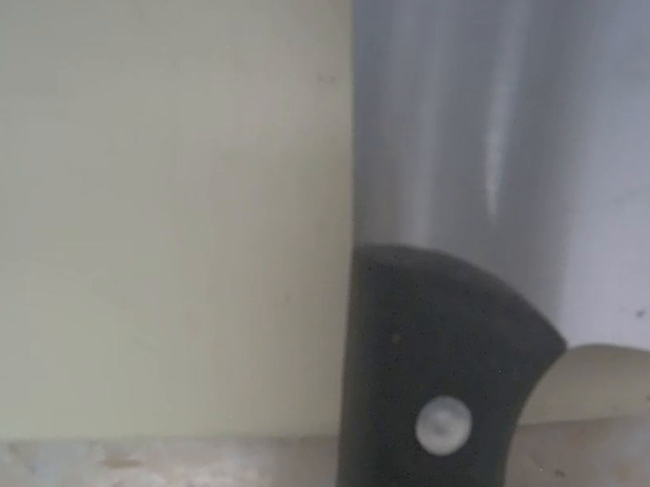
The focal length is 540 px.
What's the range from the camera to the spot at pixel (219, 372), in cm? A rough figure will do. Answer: about 9 cm
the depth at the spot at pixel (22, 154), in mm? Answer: about 87 mm
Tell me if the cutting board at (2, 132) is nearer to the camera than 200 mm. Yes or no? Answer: yes
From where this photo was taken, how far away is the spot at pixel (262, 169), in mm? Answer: about 84 mm
